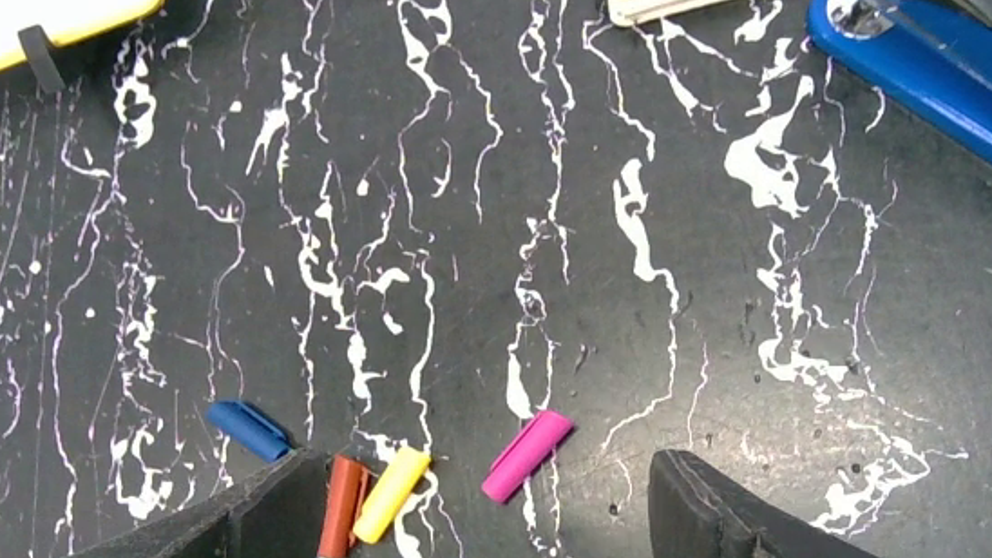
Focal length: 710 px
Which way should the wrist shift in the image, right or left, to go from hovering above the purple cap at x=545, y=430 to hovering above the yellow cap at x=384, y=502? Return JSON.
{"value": "left"}
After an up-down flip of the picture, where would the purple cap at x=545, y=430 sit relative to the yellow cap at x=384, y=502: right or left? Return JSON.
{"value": "right"}
